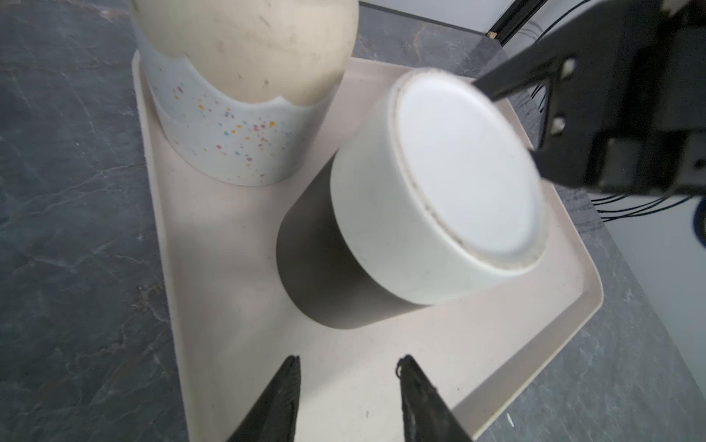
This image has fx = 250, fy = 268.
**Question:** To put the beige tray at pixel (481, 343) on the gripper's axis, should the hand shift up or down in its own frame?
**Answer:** down

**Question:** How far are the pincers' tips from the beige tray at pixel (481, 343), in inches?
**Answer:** 5.5 inches

